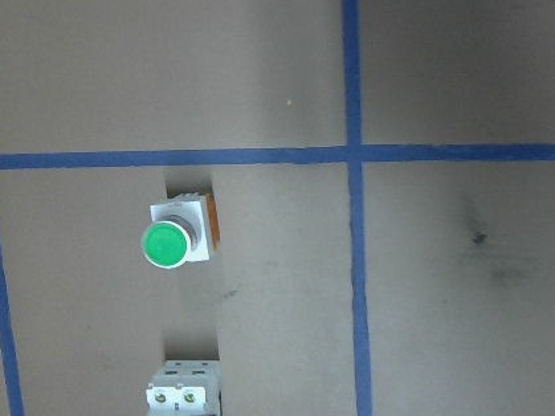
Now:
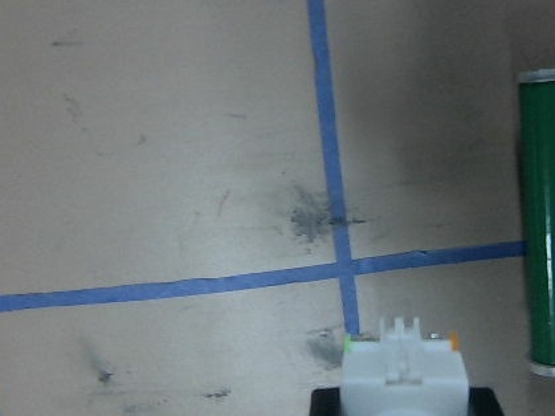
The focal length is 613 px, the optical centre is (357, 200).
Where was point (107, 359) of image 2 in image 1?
[485, 220]
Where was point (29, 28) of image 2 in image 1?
out of view
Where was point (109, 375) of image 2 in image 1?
[483, 237]
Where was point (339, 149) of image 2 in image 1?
out of view
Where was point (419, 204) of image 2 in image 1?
out of view
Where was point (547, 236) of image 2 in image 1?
out of view
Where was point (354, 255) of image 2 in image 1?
out of view
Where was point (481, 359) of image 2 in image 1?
out of view
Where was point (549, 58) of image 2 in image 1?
out of view
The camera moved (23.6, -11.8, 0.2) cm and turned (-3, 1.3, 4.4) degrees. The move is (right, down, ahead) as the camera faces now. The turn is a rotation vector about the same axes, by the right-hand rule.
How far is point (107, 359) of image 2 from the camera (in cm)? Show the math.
In image 1: (485, 220)
Lens distortion: small
Without the rotation = (485, 220) rotated by (3, -1.3, -4.4) degrees = (470, 179)
Disparity in x = 470 - 107 = 363 px
Pixels from centre = 470 - 357 = 113 px
Depth = (focal length · move right - pixels from centre · move ahead) / disparity = (613 · 23.6 - 113 · 0.2) / 363 = (14466.8 - 22.6) / 363 = 14444.2 / 363 = 39.8 cm
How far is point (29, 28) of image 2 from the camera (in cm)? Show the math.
In image 1: out of view, so can't triangulate
Depth ≈ 35.6 cm
